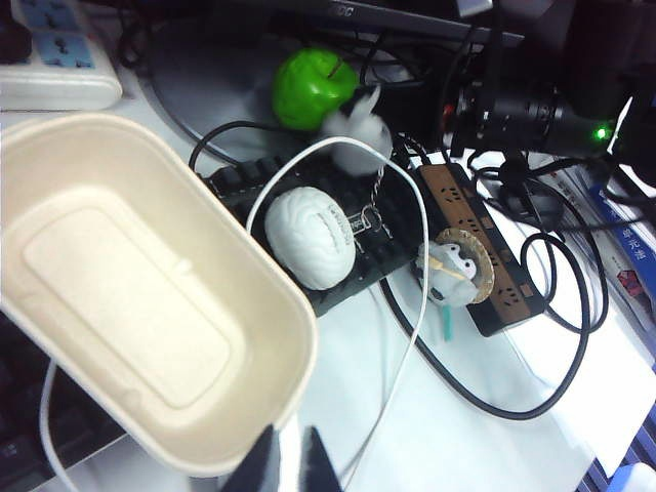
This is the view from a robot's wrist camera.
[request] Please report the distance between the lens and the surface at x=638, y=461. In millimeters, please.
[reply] 497 millimeters.
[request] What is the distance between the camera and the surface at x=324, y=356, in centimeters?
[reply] 36 centimeters.
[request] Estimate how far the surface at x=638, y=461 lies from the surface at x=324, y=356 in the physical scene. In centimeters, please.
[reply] 39 centimeters.
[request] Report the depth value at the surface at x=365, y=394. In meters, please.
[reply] 0.36 meters.
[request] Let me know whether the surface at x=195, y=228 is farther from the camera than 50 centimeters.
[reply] No.
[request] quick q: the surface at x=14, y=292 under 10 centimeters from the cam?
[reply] No.
